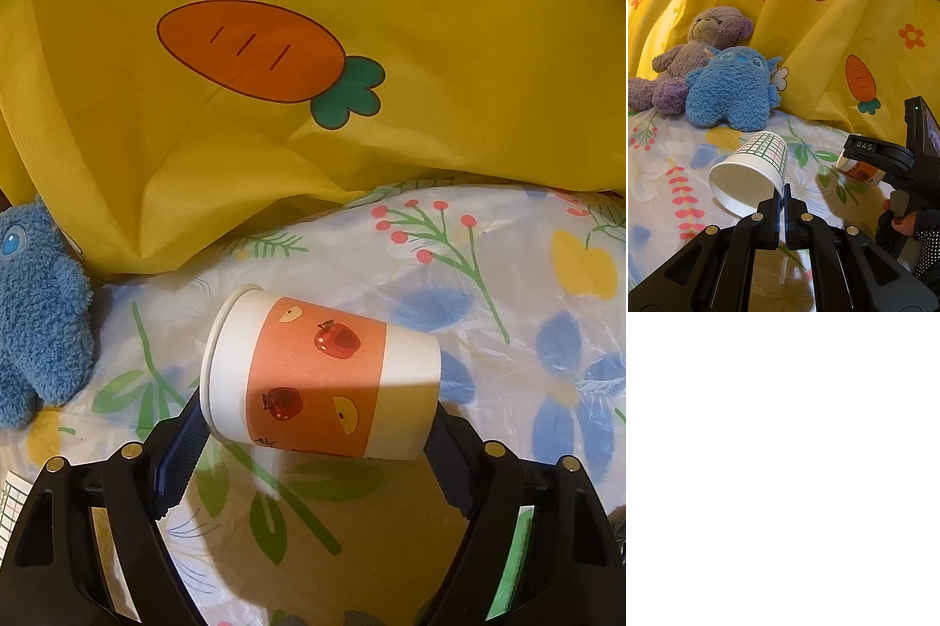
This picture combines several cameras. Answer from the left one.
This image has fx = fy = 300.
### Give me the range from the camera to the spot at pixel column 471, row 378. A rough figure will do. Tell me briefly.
Somewhere near 13 cm.

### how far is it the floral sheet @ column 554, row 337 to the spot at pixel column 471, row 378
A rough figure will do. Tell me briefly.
About 6 cm apart.

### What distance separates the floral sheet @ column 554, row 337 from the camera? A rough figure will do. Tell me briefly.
Somewhere near 13 cm.

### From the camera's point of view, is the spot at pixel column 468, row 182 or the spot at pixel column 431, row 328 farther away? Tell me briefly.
It would be the spot at pixel column 468, row 182.

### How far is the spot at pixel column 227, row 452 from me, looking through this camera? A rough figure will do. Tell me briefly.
I'd estimate 13 cm.

